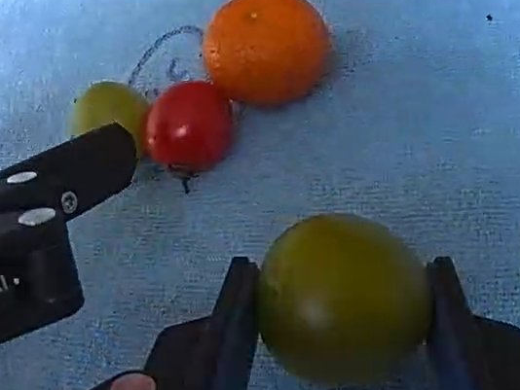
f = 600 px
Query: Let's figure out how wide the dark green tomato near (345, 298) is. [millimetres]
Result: 31 mm
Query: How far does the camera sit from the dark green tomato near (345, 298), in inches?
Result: 4.0 in
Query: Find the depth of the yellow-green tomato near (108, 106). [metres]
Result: 0.180 m
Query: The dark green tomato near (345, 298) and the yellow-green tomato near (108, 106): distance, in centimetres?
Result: 11.4 cm
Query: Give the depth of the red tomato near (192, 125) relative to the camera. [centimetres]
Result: 16.9 cm
